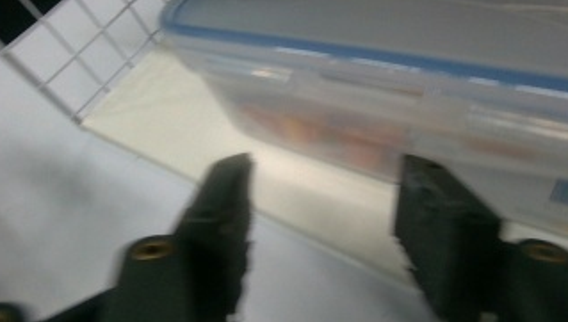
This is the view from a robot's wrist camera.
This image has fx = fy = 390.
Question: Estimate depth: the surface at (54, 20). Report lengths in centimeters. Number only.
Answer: 40.1

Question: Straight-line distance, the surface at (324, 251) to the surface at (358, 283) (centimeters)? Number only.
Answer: 1.9

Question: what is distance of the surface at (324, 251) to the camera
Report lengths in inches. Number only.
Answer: 6.3

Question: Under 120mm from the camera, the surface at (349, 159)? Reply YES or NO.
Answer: NO

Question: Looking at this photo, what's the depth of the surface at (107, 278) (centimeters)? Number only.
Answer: 18.8

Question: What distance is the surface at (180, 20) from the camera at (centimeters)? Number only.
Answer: 15.3

